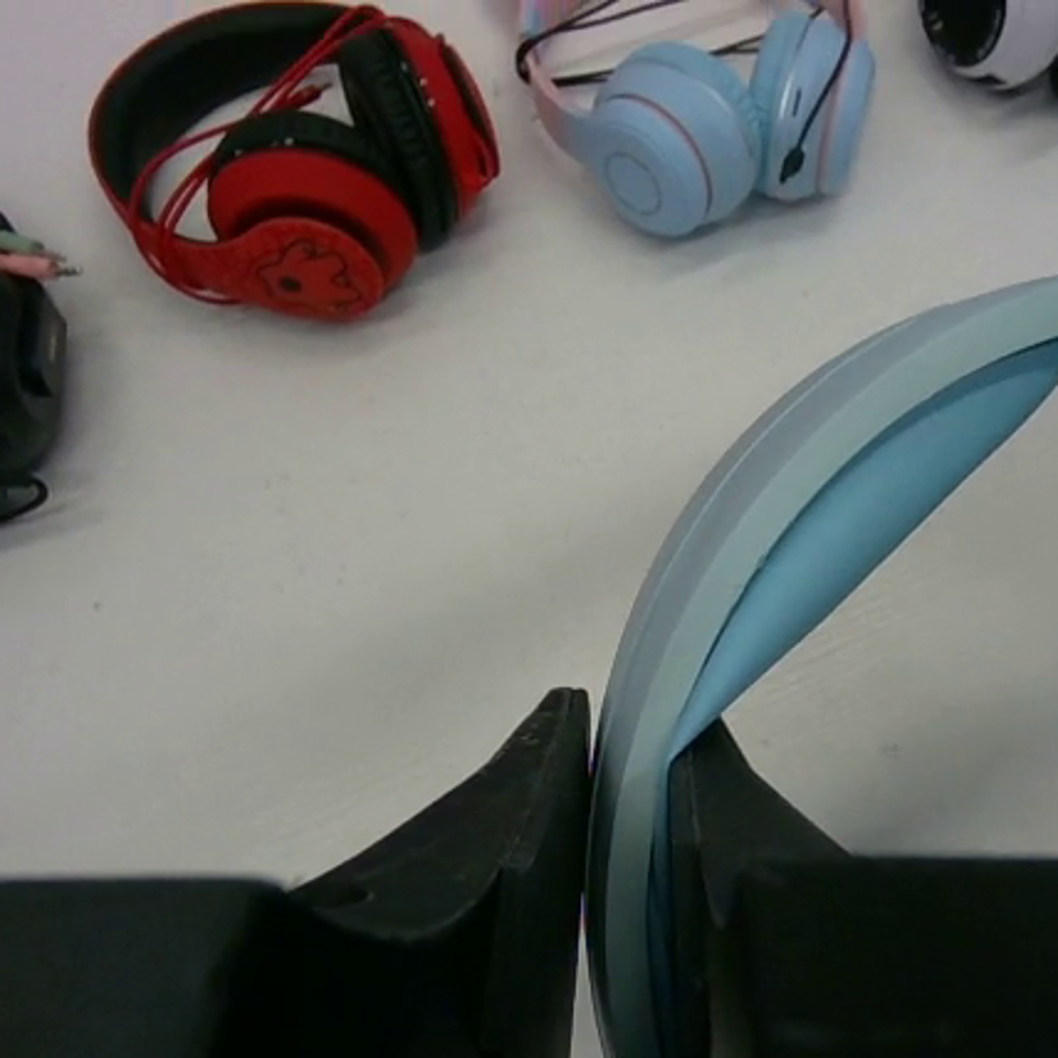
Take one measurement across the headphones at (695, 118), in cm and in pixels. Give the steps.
Physical size ~ 15.3 cm
Edges: (542, 118), (863, 118)
Size in pixels = 863 - 542 = 321 px
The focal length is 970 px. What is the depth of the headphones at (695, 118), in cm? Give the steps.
Depth = focal length * physical size / size in pixels = 970 * 15.3 / 321 = 46.2 cm
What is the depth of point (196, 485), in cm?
42.7
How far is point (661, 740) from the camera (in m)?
0.114
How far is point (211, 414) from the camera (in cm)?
43.8
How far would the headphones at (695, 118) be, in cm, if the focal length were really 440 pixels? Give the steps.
Depth = focal length * physical size / size in pixels = 440 * 15.3 / 321 = 21.0 cm
